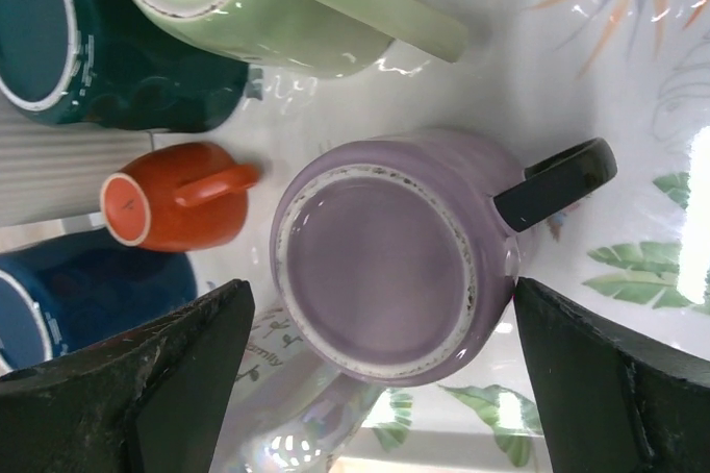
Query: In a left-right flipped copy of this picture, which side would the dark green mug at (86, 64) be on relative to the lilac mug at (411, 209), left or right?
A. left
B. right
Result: B
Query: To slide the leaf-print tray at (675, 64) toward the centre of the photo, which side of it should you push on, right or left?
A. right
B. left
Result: A
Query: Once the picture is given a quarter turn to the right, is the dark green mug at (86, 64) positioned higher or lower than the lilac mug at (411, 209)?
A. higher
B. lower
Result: A
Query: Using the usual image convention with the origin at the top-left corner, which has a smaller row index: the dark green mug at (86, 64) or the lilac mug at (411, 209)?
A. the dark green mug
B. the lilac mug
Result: A
